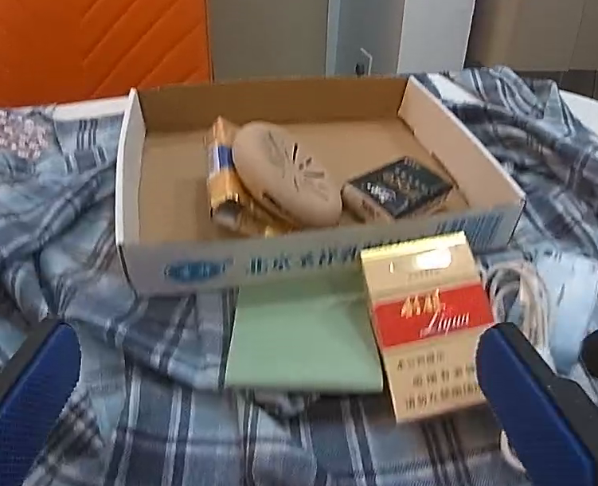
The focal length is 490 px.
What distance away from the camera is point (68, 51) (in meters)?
0.583

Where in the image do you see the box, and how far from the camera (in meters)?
(325, 203), 0.292 meters

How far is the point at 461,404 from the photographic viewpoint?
0.639ft

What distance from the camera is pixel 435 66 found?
1.325 metres

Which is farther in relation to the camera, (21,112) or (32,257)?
(21,112)

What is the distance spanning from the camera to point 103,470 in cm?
18.0

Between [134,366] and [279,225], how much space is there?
11.3 cm

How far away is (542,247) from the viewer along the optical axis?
306 mm

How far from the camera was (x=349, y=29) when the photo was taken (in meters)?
1.535

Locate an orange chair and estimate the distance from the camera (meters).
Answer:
(94, 4), 0.555 meters

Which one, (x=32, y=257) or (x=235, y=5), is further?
(x=235, y=5)

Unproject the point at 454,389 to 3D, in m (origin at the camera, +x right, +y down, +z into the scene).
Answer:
(0.068, 0.065, 0.200)

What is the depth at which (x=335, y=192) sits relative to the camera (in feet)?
1.028

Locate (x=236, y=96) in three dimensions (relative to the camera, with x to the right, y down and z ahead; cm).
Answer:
(-5.0, -11.7, 37.9)

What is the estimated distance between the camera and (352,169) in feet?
1.181

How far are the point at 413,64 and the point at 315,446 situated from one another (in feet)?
4.234

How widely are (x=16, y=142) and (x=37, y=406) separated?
333mm

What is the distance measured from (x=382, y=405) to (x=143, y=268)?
0.444 ft

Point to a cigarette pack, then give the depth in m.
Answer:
[424, 331], 0.215 m

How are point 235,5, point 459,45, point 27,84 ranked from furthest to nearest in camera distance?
point 459,45 → point 235,5 → point 27,84
